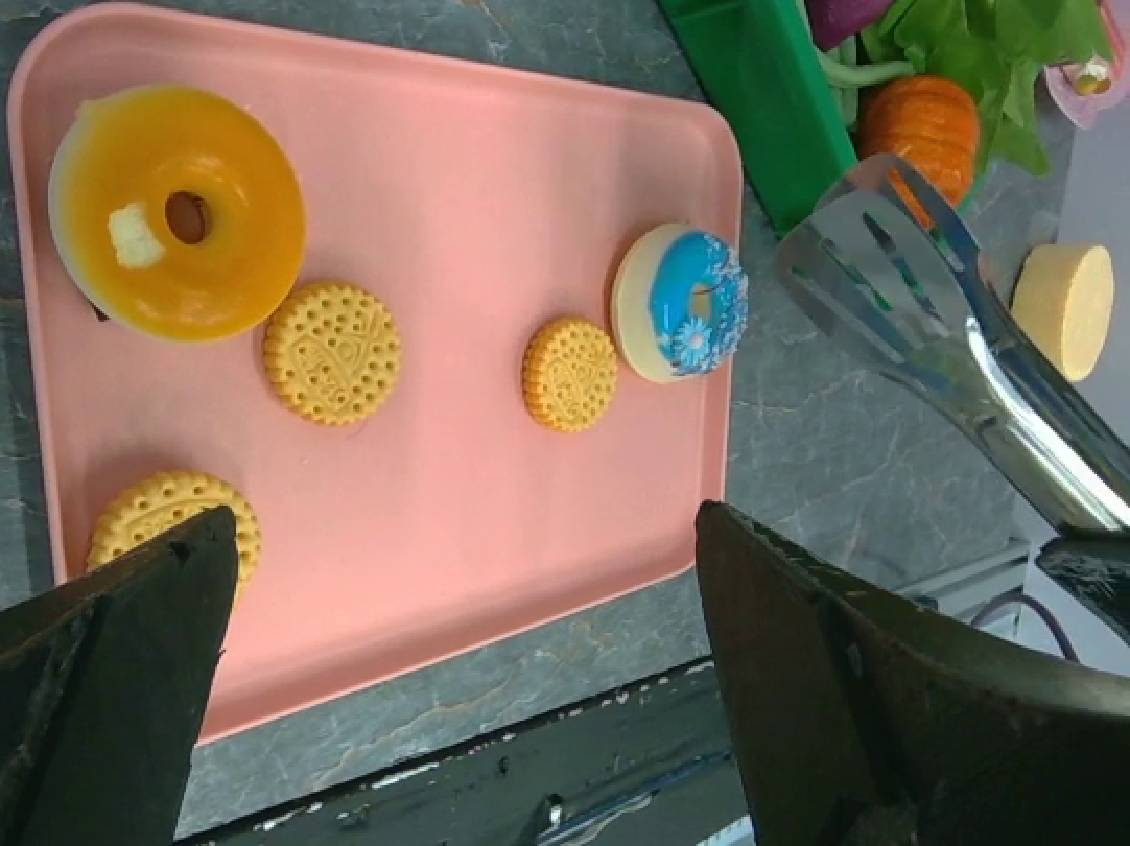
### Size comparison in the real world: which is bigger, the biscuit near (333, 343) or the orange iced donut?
the orange iced donut

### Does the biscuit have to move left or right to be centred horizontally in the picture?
right

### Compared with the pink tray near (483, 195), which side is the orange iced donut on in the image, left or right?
left

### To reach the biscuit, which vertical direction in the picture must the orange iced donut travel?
down

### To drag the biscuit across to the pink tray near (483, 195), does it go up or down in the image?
up

